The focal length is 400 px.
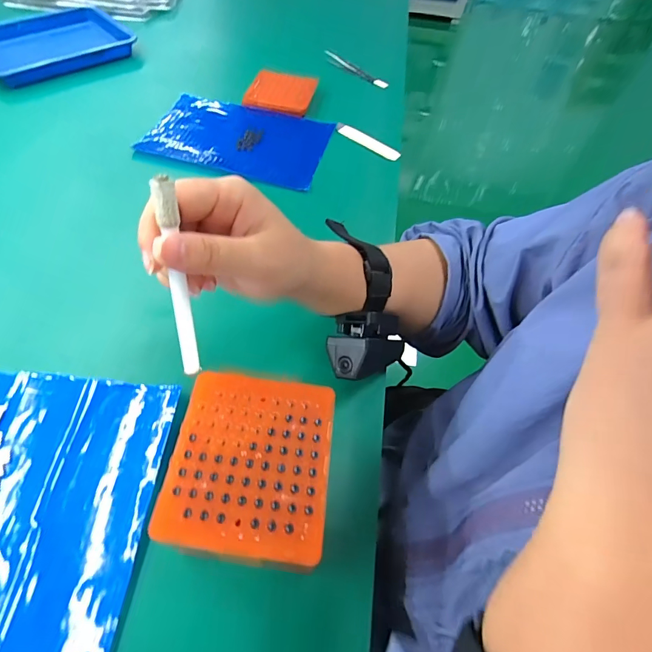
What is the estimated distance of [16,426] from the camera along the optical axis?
276mm

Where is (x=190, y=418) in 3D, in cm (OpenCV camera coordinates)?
(-7.8, 5.2, 22.7)

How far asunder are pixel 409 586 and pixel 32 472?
25.9 cm

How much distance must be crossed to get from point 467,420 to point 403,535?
0.095 metres

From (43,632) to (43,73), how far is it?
0.664 m

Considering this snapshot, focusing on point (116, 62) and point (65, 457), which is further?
point (116, 62)

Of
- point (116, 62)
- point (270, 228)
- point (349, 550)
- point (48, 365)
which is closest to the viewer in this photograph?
point (270, 228)

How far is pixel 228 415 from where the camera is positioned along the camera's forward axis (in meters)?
0.229

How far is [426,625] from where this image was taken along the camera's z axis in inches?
9.73

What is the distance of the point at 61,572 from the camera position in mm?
238

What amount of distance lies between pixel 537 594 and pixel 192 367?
0.172 metres

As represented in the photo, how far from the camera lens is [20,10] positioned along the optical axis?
627 mm

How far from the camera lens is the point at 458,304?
0.336 metres

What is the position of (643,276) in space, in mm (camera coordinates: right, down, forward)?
(108, -18, 140)

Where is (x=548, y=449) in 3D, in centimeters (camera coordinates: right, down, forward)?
(12.4, 6.8, 23.5)

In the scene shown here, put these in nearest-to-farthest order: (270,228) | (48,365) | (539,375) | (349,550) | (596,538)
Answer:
(596,538), (270,228), (539,375), (349,550), (48,365)

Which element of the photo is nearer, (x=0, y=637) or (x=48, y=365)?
(x=0, y=637)

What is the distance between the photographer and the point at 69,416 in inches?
11.23

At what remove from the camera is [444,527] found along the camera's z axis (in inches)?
10.85

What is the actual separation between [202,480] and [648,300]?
8.11 inches

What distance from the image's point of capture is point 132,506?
25.8 centimetres

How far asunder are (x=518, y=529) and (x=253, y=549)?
139 mm
